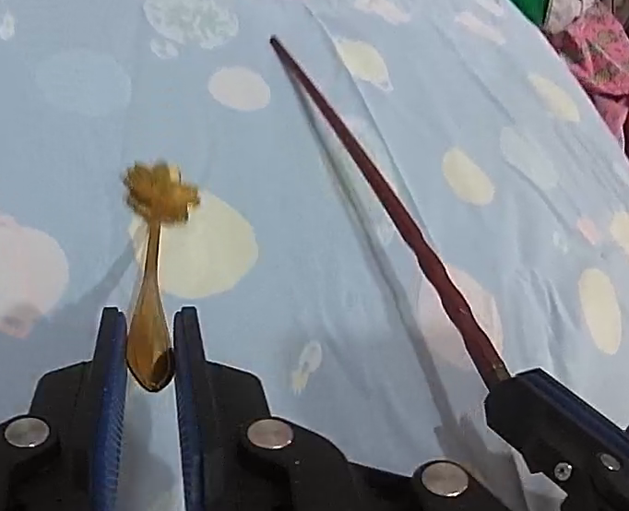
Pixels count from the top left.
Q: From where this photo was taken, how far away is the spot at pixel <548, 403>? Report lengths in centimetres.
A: Close to 15.9cm.
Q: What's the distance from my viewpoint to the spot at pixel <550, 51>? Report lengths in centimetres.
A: Roughly 47.5cm.
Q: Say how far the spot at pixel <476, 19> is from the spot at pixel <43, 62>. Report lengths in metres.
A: Roughly 0.356m in a straight line.
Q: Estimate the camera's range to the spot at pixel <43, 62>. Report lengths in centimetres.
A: Its depth is about 21.2cm.
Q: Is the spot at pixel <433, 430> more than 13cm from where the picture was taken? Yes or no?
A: Yes.
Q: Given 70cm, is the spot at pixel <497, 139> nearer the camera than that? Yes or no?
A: Yes.
